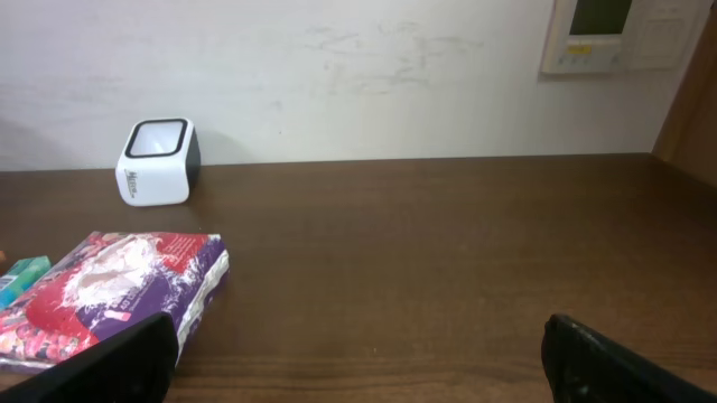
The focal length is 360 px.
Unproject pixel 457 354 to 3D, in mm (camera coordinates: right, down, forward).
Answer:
(81, 122, 287)

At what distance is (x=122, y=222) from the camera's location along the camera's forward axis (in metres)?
0.47

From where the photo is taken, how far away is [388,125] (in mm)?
607

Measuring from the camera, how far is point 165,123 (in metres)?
0.54

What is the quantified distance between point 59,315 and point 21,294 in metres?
0.05

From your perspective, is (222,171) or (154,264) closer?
(154,264)

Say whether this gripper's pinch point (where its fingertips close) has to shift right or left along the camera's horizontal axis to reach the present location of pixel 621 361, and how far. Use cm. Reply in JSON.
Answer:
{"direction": "right", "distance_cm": 5.0}

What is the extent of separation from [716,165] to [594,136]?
167 millimetres

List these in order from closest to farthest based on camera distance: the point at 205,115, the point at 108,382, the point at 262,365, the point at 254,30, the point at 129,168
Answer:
the point at 108,382
the point at 262,365
the point at 129,168
the point at 254,30
the point at 205,115

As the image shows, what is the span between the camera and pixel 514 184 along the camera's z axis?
1.802 ft

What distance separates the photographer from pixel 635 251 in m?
0.40

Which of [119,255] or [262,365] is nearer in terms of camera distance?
[262,365]

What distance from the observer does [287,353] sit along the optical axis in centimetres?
29.0

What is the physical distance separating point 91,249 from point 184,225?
0.461 ft

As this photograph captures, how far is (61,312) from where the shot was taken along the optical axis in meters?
0.25

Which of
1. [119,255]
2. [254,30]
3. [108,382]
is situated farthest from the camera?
[254,30]

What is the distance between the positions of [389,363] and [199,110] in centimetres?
48.7

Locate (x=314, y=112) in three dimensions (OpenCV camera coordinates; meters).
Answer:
(-0.067, -0.142, 0.590)

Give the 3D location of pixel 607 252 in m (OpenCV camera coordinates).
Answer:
(0.280, 0.058, 0.400)

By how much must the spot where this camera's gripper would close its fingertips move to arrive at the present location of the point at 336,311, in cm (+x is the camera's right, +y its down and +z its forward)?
(-1.7, 6.6, 23.4)

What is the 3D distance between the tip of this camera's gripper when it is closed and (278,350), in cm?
22.4

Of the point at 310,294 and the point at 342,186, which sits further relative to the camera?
the point at 342,186

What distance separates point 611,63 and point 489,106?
19.7 cm

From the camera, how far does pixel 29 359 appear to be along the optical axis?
243 mm

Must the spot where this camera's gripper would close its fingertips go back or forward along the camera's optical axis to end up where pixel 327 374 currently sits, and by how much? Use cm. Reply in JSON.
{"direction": "forward", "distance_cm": 17.8}

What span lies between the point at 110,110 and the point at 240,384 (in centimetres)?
51.4

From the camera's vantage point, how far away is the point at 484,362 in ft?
0.92
